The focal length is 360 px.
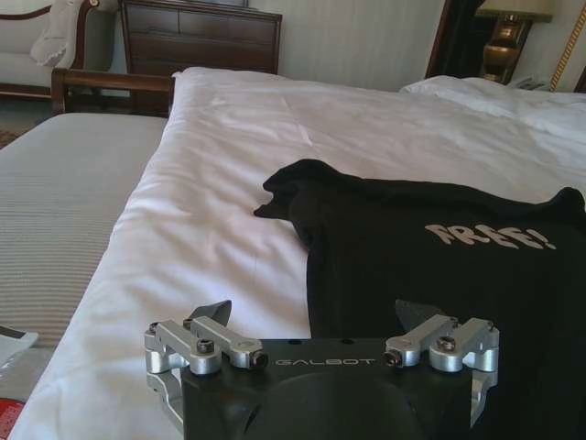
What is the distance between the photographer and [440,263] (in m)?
0.385

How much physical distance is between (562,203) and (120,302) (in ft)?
2.131

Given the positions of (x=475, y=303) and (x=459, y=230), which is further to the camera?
(x=459, y=230)

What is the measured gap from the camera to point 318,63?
341.6cm

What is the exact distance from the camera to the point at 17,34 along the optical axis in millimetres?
2763

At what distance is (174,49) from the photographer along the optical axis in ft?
8.893

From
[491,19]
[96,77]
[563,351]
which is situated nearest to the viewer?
[563,351]

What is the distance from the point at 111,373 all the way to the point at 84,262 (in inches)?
17.12

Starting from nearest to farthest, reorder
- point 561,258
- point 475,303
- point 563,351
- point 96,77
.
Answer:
point 563,351 → point 475,303 → point 561,258 → point 96,77

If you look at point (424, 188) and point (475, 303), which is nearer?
point (475, 303)

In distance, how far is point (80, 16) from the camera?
2.302m

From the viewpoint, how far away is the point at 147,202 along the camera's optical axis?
1.558ft

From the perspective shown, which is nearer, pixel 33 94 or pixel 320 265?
pixel 320 265

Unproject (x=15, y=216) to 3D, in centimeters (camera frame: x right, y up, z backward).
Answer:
(-55.9, 1.7, -71.6)

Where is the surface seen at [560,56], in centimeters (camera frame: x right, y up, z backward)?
(161.5, 102.5, -217.8)

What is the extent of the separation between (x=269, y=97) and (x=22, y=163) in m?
0.690

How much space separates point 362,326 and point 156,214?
285 mm

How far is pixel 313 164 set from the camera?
21.17 inches

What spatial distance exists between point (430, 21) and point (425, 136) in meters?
3.173

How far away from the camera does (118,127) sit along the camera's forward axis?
1.273 m

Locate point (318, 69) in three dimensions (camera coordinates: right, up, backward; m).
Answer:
(0.224, 1.489, -3.440)

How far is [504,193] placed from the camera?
653 millimetres

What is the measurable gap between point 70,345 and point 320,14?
355.7cm
